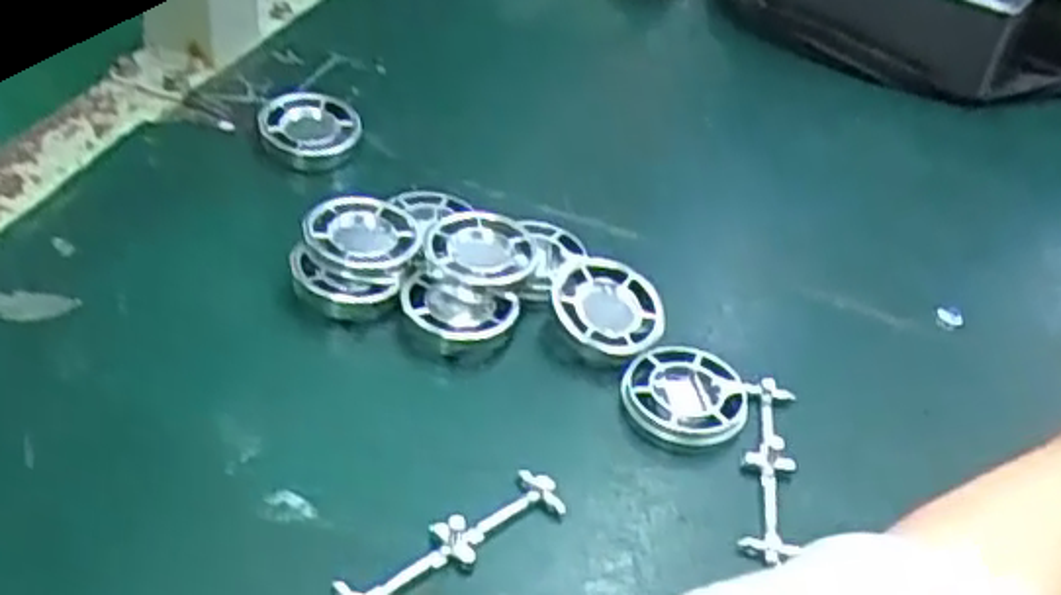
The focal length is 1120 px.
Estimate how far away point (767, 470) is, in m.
0.33
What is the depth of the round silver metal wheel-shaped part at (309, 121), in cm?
45.4
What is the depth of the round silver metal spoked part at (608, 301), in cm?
37.8
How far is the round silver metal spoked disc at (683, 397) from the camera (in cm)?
35.6
